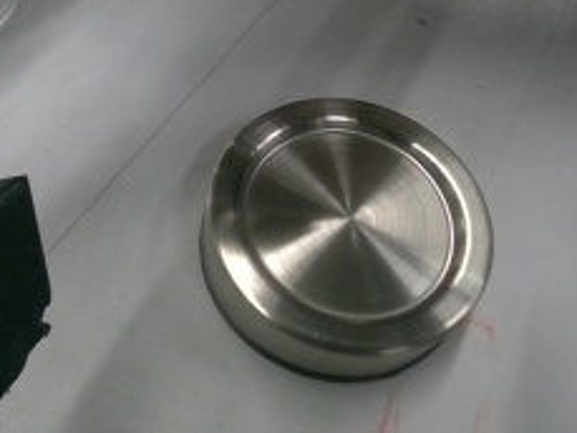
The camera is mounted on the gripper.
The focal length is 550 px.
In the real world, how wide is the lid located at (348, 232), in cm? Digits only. 7.0
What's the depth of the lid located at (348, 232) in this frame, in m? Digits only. 0.134
